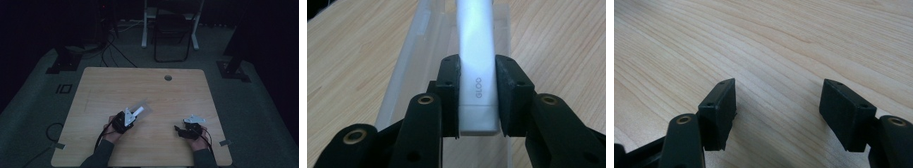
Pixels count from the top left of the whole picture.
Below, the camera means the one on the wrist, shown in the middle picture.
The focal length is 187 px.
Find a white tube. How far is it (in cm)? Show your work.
Location: (475, 52)
Edges: (460, 60), (495, 60)
Span in pixels = 495 - 460 = 35 px
Real span ≈ 1.8 cm
Distance = focal length * real span / span in pixels = 187 * 1.8 / 35 = 9.6 cm
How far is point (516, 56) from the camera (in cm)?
17.6
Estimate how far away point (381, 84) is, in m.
0.208
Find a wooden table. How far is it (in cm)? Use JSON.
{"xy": [342, 48], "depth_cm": 27.0}
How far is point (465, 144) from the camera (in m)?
0.147
